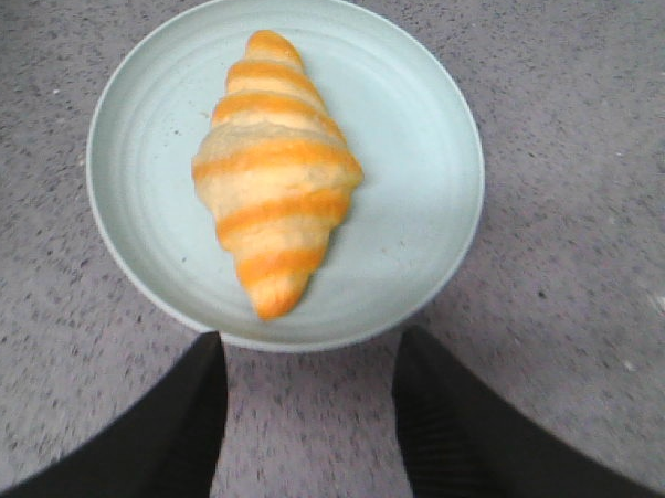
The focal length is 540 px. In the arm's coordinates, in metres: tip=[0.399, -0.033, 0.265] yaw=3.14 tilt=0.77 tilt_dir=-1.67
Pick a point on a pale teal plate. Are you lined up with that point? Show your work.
Pale teal plate: pixel (421, 168)
Spot straight below the gripper: (291, 418)
Gap right in the image ≈ 0.076 m
Gap up in the image ≈ 0.130 m
Image right, in the arm's axes = (cos(yaw), sin(yaw)) = (cos(3.14), sin(3.14)) = (-1.000, 0.002)
Image up, in the arm's axes = (-sin(yaw), cos(yaw)) = (-0.002, -1.000)
Move = gap right * image right + gap up * image up = 0.076 * (-1.000, 0.002) + 0.130 * (-0.002, -1.000) = (-0.076, -0.130) m
New position = tip + move = (0.399, -0.033) + (-0.076, -0.130) = (0.323, -0.163) m
Length of the move = sqrt((-0.076)^2 + (-0.130)^2) = 0.151 m
Lined up (within 0.02 m)? 0.151 >= 0.02, so no
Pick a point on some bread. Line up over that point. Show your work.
Bread: pixel (273, 172)
Spot straight below the gripper: (291, 418)
Gap right in the image ≈ -0.008 m
Gap up in the image ≈ 0.103 m
Image right, in the arm's axes = (cos(yaw), sin(yaw)) = (cos(3.14), sin(3.14)) = (-1.000, 0.002)
Image up, in the arm's axes = (-sin(yaw), cos(yaw)) = (-0.002, -1.000)
Move = gap right * image right + gap up * image up = -0.008 * (-1.000, 0.002) + 0.103 * (-0.002, -1.000) = (0.008, -0.103) m
New position = tip + move = (0.399, -0.033) + (0.008, -0.103) = (0.407, -0.136) m
Length of the move = sqrt(0.008^2 + (-0.103)^2) = 0.103 m
Lined up already (within 0.02 m)? 0.103 >= 0.02, so no
